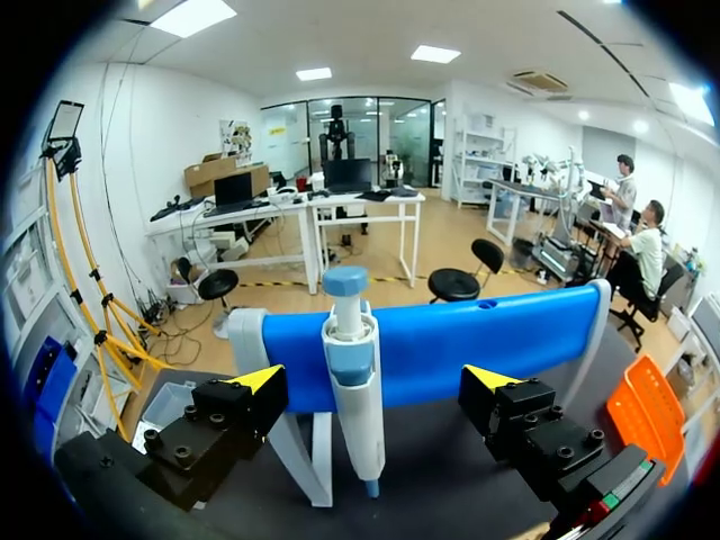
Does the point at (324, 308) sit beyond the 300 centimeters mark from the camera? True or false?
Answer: false
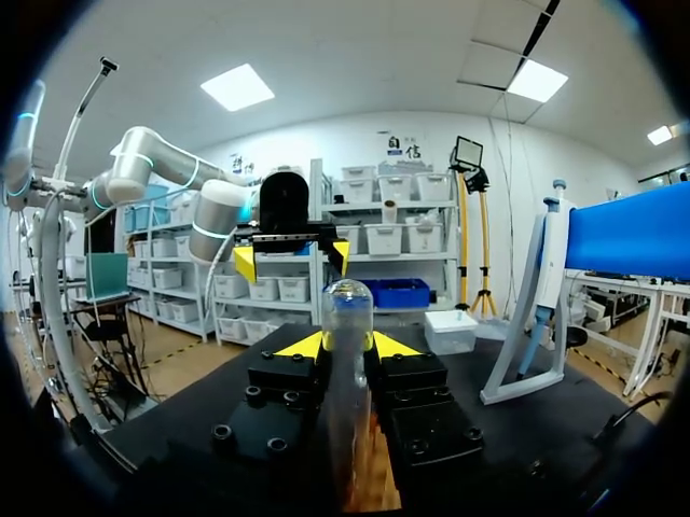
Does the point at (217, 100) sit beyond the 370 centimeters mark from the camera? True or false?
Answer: false
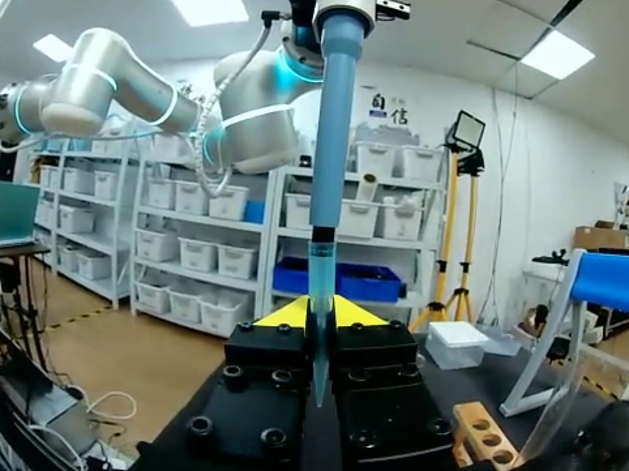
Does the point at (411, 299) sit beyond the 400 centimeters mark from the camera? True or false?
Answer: false
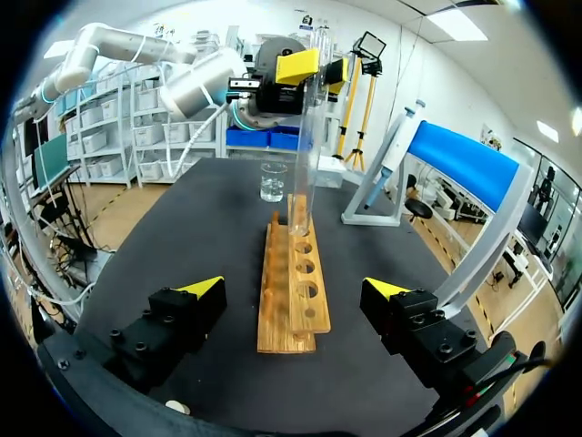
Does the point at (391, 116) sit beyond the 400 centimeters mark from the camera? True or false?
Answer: false
